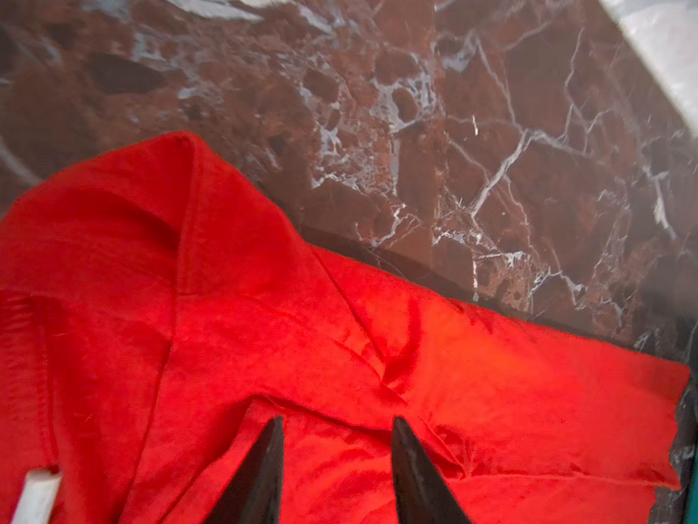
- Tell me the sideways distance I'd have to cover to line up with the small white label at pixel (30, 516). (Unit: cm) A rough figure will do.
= left 12
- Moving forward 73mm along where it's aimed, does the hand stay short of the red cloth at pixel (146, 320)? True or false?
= false
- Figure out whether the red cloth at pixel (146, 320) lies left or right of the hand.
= left
